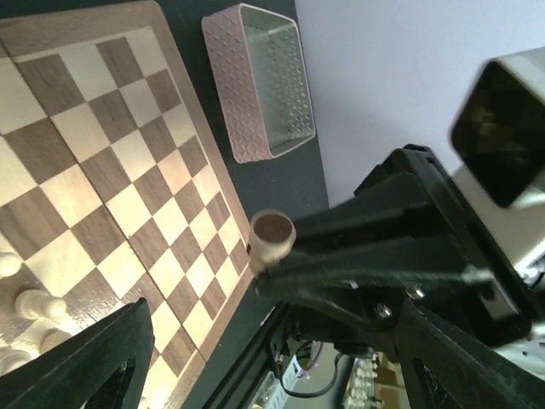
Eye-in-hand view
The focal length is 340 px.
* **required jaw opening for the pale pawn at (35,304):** 1.4 cm.
